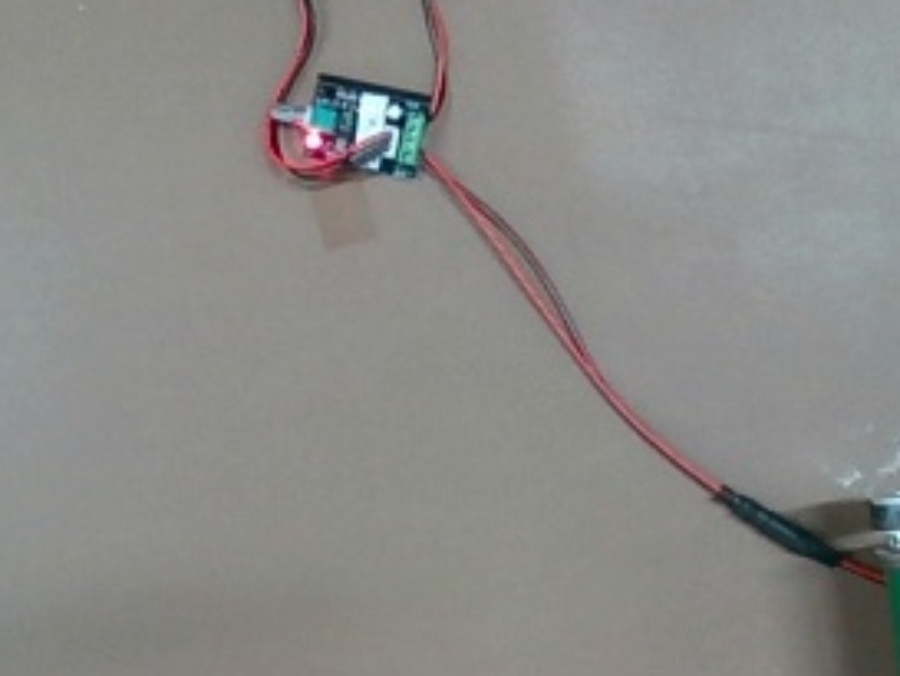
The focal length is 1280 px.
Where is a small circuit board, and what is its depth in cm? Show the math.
Location: (367, 117)
Edge pixels: (307, 114), (423, 139)
Size in the image = √((423 - 307)² + (139 - 114)²) = 119 px
Real size ≈ 4.9 cm
Depth = focal length × real size / size in the image = 1280 × 4.9 / 119 = 52.7 cm
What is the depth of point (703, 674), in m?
0.56
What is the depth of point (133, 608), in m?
0.57
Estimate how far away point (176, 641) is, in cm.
57.2
